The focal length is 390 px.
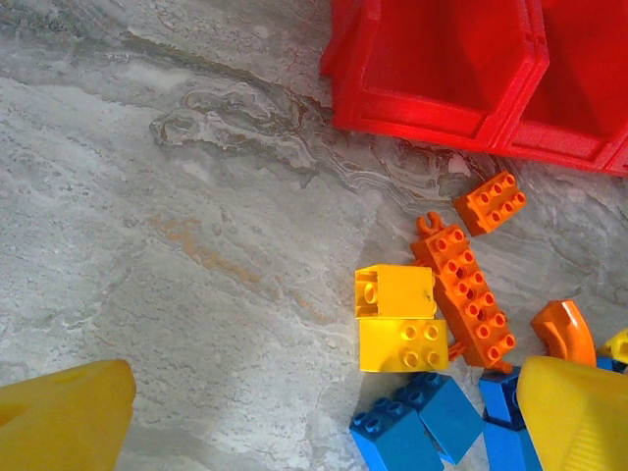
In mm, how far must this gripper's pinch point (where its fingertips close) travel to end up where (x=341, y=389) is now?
156

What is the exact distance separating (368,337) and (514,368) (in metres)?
0.112

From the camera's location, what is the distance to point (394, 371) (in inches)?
9.13

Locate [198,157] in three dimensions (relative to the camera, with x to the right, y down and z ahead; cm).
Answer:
(-7.3, -4.8, 23.5)

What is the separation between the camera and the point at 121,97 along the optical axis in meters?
0.226

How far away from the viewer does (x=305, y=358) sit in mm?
233

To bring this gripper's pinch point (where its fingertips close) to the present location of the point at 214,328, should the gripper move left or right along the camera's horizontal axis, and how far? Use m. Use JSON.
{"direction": "left", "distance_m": 0.060}

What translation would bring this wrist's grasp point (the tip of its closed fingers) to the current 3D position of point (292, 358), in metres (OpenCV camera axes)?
(-0.017, 0.038, 0.137)

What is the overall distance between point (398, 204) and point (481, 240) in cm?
7.6

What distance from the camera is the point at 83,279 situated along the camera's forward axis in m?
0.201

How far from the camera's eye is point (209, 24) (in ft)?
0.841

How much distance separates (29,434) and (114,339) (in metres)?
0.151

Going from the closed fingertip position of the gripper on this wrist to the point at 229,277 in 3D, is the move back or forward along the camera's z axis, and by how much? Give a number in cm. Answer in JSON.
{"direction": "forward", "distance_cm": 13.4}

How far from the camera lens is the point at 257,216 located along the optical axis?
0.241m

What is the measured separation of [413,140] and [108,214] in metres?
0.216

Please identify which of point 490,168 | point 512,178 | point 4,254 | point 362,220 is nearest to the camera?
point 4,254

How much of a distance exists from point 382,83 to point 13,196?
0.805 ft

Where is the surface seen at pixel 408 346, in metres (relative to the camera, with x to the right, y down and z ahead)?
(0.056, 0.068, 0.237)

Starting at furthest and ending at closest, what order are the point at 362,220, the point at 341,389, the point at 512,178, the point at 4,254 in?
the point at 512,178 → the point at 362,220 → the point at 341,389 → the point at 4,254

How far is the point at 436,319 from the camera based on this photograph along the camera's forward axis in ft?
0.885

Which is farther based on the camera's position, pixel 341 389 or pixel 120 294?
pixel 341 389

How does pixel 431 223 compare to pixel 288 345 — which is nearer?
pixel 288 345

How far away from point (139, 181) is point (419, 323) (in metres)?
0.189

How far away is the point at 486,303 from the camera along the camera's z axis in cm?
26.0

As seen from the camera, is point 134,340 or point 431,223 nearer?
point 134,340

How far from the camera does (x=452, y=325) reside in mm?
267

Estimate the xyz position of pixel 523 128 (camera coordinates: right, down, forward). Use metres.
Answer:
(0.149, -0.079, 0.278)
